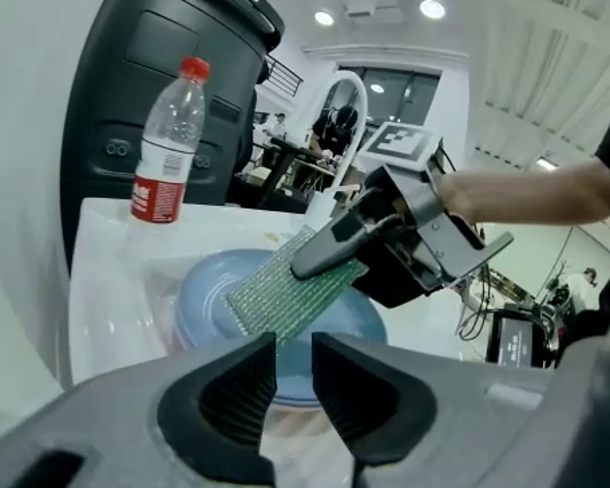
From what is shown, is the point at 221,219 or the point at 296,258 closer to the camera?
the point at 296,258

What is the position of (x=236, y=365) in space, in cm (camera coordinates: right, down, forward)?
(-2.7, 4.9, 7.2)

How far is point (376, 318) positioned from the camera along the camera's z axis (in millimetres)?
261

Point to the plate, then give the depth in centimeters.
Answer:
(213, 297), 22.1 centimeters

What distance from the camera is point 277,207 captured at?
3.307 feet

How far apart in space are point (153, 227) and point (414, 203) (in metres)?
0.278

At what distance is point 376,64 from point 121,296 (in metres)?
7.161

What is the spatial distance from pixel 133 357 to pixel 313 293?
155 mm

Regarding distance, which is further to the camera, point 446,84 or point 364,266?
point 446,84

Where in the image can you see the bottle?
(163,143)

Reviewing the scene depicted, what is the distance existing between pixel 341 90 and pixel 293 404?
7.447 metres

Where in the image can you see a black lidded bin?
(155, 43)

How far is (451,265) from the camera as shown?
130mm

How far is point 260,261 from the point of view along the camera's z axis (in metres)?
0.318

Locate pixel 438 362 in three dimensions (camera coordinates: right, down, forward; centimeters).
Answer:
(5.3, 4.7, 6.6)

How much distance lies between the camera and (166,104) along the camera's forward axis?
156mm

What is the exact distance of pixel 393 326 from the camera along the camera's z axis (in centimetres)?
32.3

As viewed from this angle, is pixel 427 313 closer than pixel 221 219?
No

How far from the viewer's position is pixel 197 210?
1.041ft

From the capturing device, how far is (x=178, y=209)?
22.7 cm

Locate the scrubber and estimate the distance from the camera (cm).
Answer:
(284, 289), 18.6 cm
